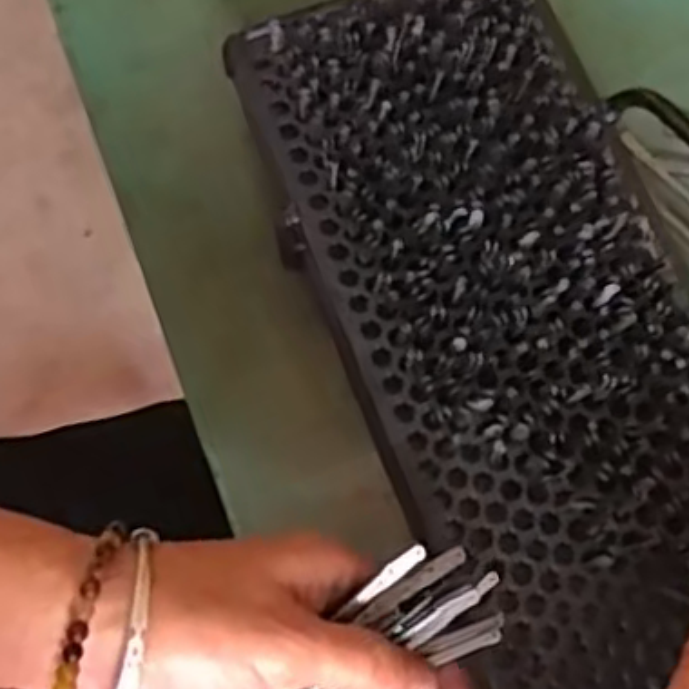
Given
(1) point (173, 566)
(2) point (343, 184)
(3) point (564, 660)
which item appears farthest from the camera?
(2) point (343, 184)

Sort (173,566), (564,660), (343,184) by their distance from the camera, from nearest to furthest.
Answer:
(173,566), (564,660), (343,184)

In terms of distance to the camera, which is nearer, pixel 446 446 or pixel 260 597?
pixel 260 597

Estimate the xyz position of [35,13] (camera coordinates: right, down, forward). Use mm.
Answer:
(-372, -400, 1214)

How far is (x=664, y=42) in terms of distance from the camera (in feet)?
1.653

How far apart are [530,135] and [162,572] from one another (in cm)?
22.1

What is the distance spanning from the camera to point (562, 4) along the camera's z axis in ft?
1.657

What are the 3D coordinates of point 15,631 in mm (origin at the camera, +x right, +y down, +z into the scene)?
(-96, 83, 322)

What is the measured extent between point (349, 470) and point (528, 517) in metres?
0.095

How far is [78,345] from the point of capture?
1.117 m

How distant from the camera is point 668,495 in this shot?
38.3 cm

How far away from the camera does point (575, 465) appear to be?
1.286 feet

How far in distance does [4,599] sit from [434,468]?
0.510ft

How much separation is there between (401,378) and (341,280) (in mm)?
47

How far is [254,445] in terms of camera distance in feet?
1.528

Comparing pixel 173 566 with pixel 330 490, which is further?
pixel 330 490

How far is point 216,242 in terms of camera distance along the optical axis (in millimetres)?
498

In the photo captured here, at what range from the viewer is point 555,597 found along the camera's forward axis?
0.383 meters

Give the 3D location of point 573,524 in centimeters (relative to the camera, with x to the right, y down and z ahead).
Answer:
(8.7, 6.7, 39.1)

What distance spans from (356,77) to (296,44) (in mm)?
29

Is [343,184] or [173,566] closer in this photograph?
[173,566]

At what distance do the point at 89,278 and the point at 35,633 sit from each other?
829mm

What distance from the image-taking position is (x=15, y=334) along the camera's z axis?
111.8 cm
